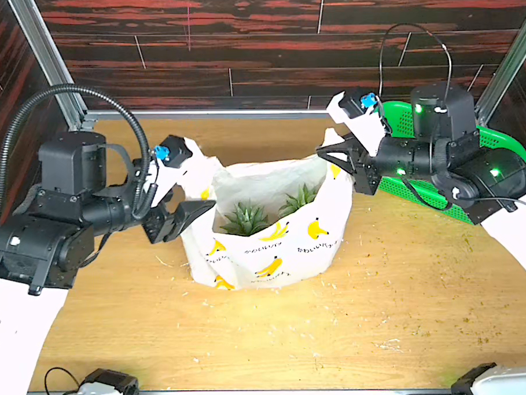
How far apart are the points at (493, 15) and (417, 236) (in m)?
0.557
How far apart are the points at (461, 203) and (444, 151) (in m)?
0.064
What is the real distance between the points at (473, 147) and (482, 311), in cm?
53.4
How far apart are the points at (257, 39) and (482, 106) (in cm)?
68.6
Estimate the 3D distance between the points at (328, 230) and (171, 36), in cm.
62.7
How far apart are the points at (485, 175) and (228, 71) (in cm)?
79.3
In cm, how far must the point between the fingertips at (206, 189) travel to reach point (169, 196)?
8.8
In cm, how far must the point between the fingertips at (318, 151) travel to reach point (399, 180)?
12.9
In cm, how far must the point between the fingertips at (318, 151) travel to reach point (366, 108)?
13.6
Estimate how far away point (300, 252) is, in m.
0.771
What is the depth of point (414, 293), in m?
0.899
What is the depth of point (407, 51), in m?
1.090
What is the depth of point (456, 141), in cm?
50.1
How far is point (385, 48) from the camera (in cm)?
108.7
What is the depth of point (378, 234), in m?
0.992
